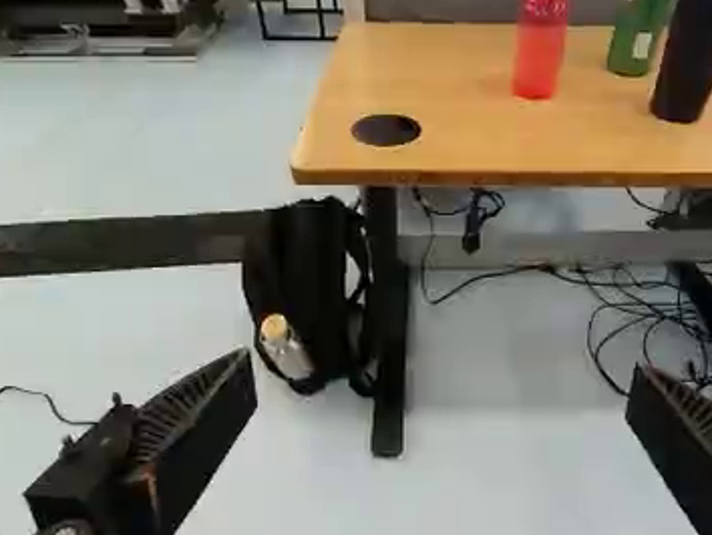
Are the camera and the green bottle at [642, 17] separated by more than 4.4 ft? (Y/N)
=> N.
Q: distance between the black tumbler at [702, 53] and the red bottle at [542, 39]? Measure in feet.
=> 0.7 ft.
how much further is the red bottle at [542, 39] than the black tumbler at [702, 53] from the cam
Measure in feet.
=> 0.3 ft.
